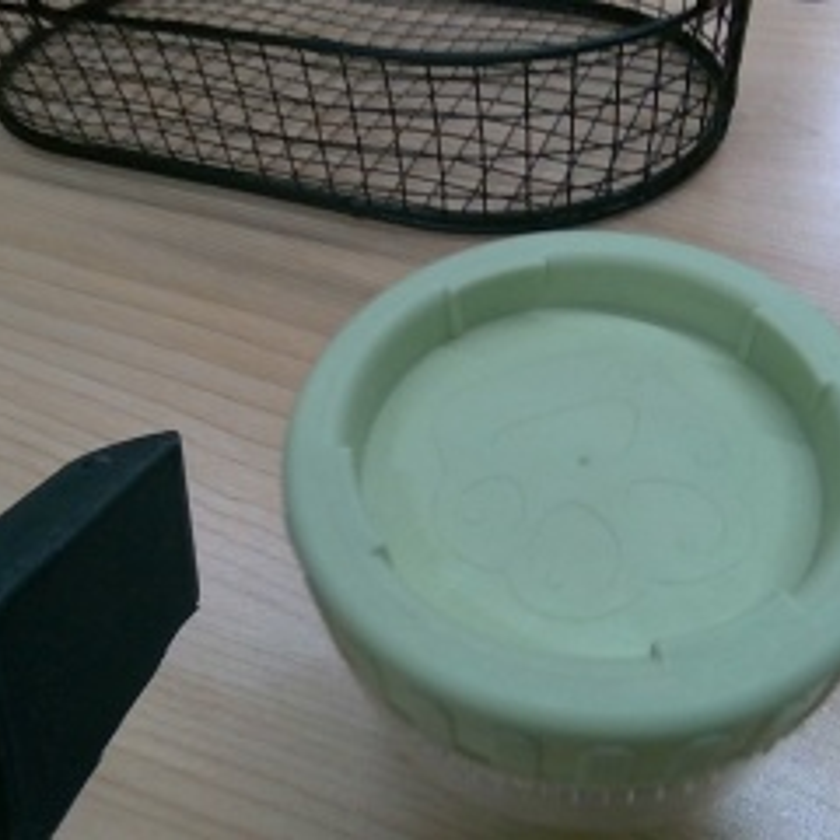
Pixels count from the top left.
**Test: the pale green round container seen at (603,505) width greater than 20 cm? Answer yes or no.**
no

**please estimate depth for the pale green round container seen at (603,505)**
Estimated at 10.0 cm.

